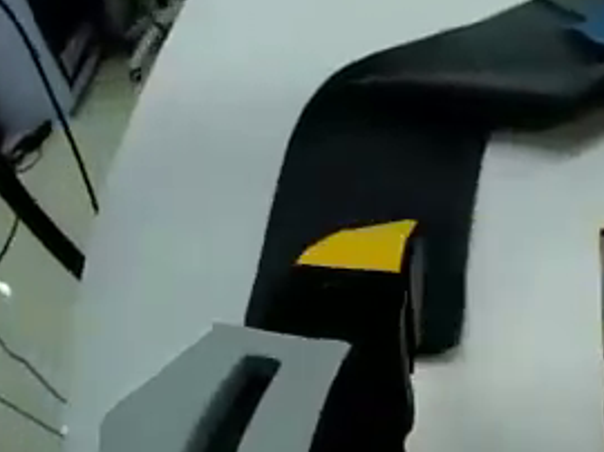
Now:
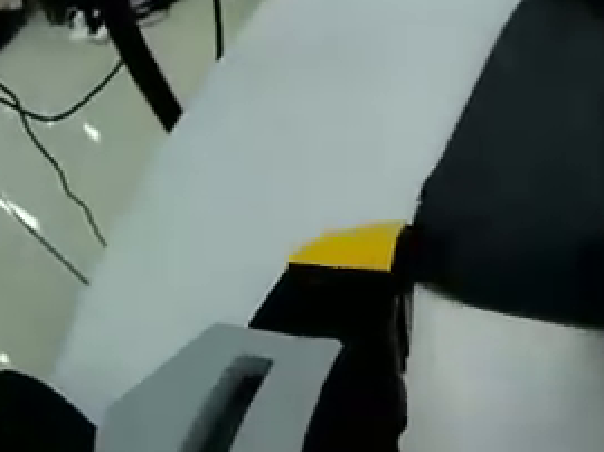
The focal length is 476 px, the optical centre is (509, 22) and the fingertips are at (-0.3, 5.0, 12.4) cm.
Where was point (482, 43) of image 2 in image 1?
[277, 167]
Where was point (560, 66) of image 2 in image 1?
[331, 177]
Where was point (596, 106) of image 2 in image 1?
[360, 205]
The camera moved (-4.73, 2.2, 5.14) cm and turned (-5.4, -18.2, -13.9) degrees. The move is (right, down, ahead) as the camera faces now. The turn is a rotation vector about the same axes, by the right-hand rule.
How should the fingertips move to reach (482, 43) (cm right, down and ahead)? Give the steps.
Same point in image 1: (277, 167)
Lens distortion: too large to triangulate
Estimated depth ~ 19.7 cm
Right of the camera = (x - centre x) * depth / focal length = (482 - 509) * 19.7 / 476 = -1.1 cm
Down from the camera = (y - centre y) * depth / focal length = (43 - 22) * 19.7 / 476 = 0.9 cm
From the fingertips = (right, down, depth) - fingertips = (-1.1, 0.9, 19.7) - (-0.3, 5.0, 12.4) = (-0.8, -4.1, 7.3) cm
Between the fingers? no
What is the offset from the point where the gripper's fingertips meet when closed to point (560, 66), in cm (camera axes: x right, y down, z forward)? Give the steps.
Same point in image 1: (331, 177)
Lens distortion: too large to triangulate
Estimated depth ~ 17.9 cm
Right of the camera = (x - centre x) * depth / focal length = (560 - 509) * 17.9 / 476 = 1.9 cm
Down from the camera = (y - centre y) * depth / focal length = (66 - 22) * 17.9 / 476 = 1.7 cm
From the fingertips = (right, down, depth) - fingertips = (1.9, 1.7, 17.9) - (-0.3, 5.0, 12.4) = (2.2, -3.3, 5.5) cm
Between the fingers? no
